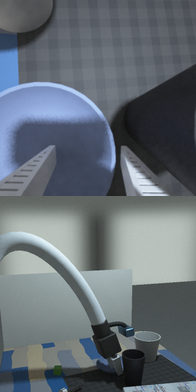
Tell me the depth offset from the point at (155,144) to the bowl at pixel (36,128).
approx. 51 mm

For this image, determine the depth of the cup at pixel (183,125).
approx. 41 mm

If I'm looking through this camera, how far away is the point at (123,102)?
approx. 128 mm

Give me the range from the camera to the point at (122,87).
approx. 130 mm

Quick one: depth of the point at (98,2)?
approx. 137 mm

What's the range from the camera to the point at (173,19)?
approx. 146 mm

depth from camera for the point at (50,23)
approx. 128 mm

